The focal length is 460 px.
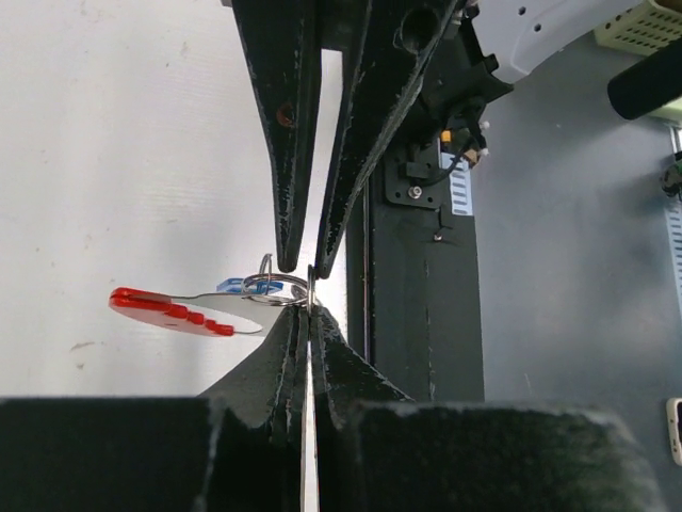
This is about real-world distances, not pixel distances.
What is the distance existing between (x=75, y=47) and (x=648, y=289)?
72.4 cm

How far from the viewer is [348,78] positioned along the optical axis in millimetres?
115

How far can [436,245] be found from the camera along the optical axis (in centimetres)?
51.0

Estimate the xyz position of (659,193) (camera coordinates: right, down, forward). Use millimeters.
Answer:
(452, -89, 680)

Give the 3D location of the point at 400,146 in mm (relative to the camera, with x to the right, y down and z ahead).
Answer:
(64, -119, 510)

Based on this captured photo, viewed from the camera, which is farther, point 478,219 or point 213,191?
point 478,219

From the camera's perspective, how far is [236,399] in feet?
0.241

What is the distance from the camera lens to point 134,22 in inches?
16.90

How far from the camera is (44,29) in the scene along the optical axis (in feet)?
1.298

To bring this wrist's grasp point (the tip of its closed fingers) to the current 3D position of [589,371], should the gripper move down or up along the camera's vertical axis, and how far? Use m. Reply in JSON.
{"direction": "down", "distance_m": 0.118}

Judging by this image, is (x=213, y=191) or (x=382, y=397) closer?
(x=382, y=397)

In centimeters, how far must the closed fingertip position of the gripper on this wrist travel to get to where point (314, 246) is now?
30.3

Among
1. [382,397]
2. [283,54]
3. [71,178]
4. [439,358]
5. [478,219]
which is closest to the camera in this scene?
[382,397]

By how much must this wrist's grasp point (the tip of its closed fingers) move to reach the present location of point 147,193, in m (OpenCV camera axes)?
(-0.162, -0.075, 0.253)

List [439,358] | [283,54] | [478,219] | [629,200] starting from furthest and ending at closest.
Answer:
[629,200]
[478,219]
[439,358]
[283,54]

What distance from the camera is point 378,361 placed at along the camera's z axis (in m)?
0.458

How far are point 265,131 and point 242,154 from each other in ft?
1.102

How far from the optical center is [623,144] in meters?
0.672

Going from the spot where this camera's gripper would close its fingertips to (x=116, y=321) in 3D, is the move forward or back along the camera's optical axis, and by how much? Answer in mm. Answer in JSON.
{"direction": "forward", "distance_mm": 222}

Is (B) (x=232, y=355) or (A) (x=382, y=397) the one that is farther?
(B) (x=232, y=355)

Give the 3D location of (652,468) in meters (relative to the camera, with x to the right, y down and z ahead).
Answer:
(0.373, 0.255, 0.568)

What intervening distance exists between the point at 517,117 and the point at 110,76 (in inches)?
18.71

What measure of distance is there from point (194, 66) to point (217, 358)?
280mm

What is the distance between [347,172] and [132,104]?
1.194ft

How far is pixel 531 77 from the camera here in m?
0.627

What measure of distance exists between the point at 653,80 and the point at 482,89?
385mm

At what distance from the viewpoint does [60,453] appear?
1.18 inches
